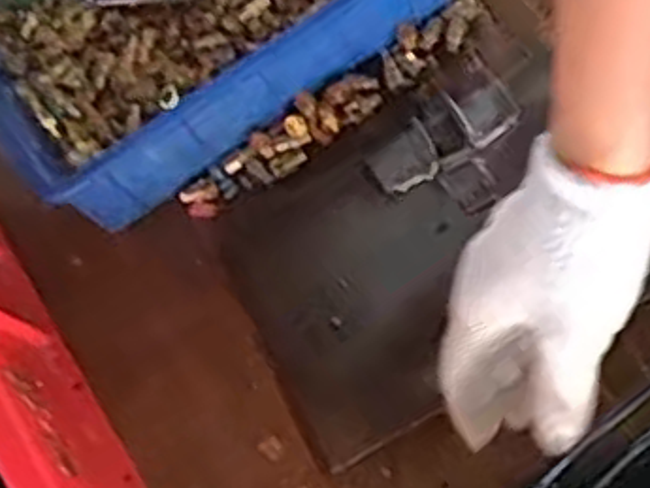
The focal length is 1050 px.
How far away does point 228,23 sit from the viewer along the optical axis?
0.72 m

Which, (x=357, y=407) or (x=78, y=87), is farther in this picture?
(x=78, y=87)

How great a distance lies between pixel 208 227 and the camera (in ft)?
2.32

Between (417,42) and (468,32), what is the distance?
0.04m

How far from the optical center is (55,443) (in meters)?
0.62

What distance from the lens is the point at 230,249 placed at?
69.1cm

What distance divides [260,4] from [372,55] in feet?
0.26

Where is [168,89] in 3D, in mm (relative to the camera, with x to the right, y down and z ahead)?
(-97, -101, 718)

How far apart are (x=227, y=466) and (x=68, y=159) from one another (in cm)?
22.1

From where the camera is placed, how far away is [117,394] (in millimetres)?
660

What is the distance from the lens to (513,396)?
1.713 ft

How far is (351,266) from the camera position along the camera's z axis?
0.66 meters

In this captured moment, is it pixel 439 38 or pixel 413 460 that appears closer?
pixel 413 460

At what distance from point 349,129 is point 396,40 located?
69 millimetres

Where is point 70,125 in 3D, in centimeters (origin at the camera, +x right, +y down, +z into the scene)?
(-15.7, -7.7, 72.7)

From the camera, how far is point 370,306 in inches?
25.67

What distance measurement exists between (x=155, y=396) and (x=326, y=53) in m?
0.23

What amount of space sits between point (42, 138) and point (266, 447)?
0.812ft

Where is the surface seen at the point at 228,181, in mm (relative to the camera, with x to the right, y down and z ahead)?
(-59, -41, 719)

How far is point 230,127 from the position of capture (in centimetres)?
69.1
